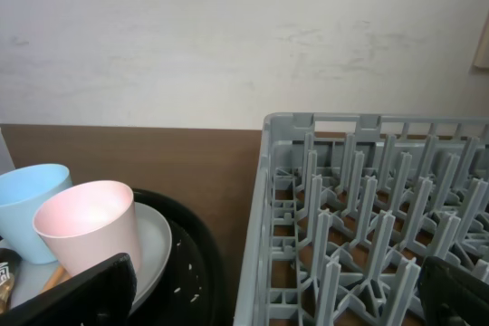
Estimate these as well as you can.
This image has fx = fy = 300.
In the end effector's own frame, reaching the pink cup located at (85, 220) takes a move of 18.2cm to the left, 9.7cm down and 16.0cm forward.
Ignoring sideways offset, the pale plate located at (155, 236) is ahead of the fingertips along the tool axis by 19.4cm.
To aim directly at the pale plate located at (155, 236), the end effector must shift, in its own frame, down.
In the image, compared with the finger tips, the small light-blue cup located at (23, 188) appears higher.
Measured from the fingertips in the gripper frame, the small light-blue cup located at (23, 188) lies 26.3cm to the left, 8.1cm down and 19.2cm forward.
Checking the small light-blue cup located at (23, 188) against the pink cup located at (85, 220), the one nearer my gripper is the pink cup.
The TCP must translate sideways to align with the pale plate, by 13.4cm to the left.
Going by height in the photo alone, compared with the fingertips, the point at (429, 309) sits lower.
